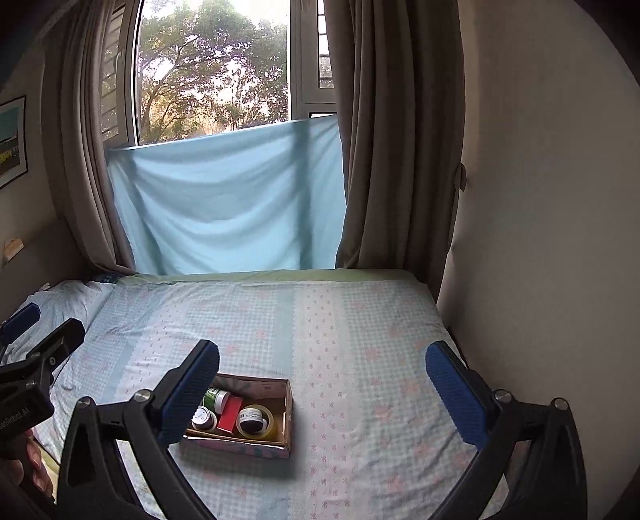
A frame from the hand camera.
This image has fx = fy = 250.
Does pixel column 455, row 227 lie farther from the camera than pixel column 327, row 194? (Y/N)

N

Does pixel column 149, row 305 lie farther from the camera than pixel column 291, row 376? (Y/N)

Y

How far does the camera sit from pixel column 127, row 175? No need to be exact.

93 centimetres

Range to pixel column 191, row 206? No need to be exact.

107 centimetres

